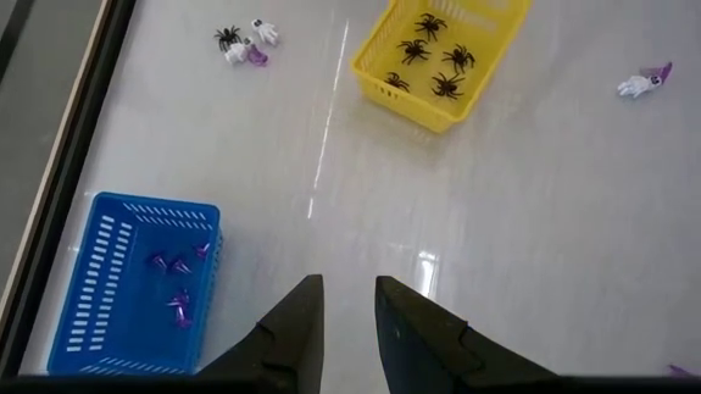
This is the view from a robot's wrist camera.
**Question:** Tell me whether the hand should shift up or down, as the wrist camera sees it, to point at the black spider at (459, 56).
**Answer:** Up

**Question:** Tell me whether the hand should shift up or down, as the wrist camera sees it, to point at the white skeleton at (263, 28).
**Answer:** Up

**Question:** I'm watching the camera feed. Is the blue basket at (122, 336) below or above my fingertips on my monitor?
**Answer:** Below

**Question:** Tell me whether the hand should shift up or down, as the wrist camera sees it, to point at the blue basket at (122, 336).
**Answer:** Down

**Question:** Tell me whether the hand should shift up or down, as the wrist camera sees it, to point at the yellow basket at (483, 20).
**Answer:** Up

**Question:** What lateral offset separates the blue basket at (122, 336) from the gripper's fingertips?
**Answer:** Left: 7.3 inches

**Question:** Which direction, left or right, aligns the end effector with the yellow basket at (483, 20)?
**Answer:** Right

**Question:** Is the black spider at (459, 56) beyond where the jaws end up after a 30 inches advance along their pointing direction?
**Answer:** No

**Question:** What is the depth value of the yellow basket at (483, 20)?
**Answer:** About 15.7 inches

